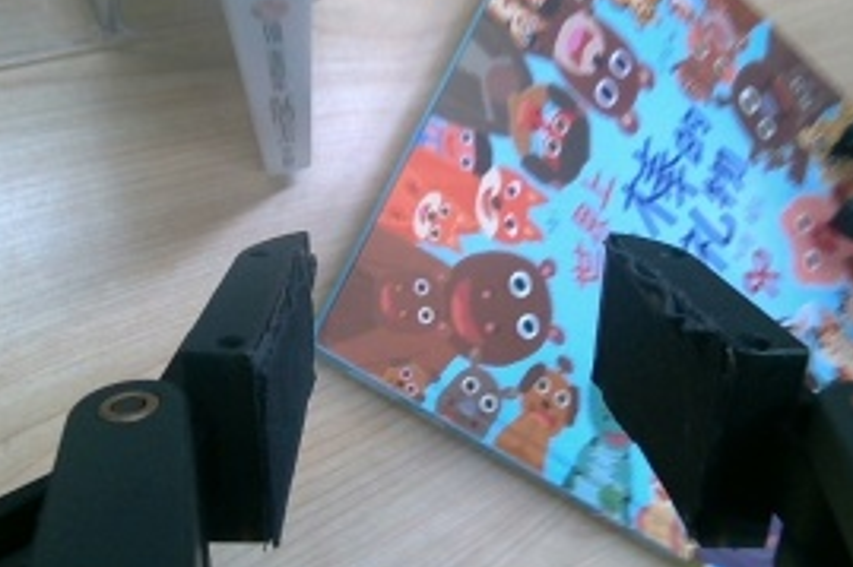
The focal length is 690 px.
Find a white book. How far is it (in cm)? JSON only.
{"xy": [264, 26], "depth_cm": 12.8}
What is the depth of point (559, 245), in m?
0.27
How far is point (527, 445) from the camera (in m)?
0.25
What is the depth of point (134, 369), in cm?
21.3
